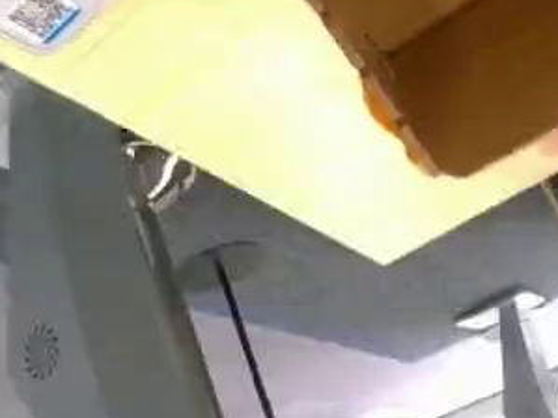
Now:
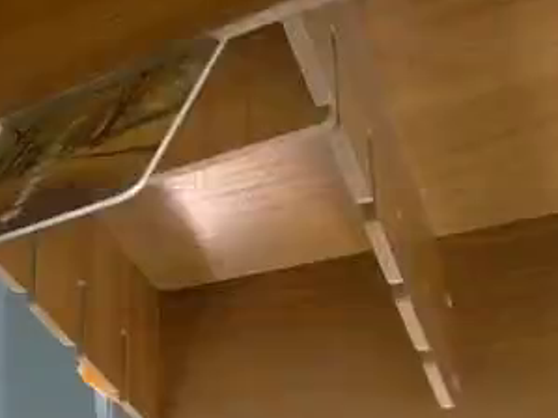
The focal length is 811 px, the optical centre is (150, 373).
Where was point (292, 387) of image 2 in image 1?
[548, 63]
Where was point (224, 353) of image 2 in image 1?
[469, 69]
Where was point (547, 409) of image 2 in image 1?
out of view
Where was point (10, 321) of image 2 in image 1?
[92, 352]
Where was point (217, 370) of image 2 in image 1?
[468, 84]
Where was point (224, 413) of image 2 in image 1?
[490, 114]
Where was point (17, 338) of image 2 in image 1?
[104, 366]
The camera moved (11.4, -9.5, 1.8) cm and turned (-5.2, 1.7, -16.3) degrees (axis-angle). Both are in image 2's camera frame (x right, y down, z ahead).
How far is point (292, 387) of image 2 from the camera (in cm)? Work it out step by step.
Same point in image 1: (548, 63)
Lens distortion: small
Corrected for the turn = (548, 63) rotated by (5.2, -1.7, 16.3) degrees = (613, 107)
Parallax in x = 613 - 292 = 321 px
Pixels from centre = 613 - 150 = 463 px
Depth = (focal length × move right - pixels from centre × move ahead) / parallax = (811 × 11.4 - 463 × 1.8) / 321 = (9245.4 - 833.4) / 321 = 8412 / 321 = 26.2 cm
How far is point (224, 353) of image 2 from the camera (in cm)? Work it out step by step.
Same point in image 1: (469, 69)
Lens distortion: small
Corrected for the turn = (469, 69) rotated by (5.2, -1.7, 16.3) degrees = (536, 90)
Parallax in x = 536 - 224 = 312 px
Pixels from centre = 536 - 150 = 386 px
Depth = (focal length × move right - pixels from centre × move ahead) / parallax = (811 × 11.4 - 386 × 1.8) / 312 = (9245.4 - 694.8) / 312 = 8550.6 / 312 = 27.4 cm
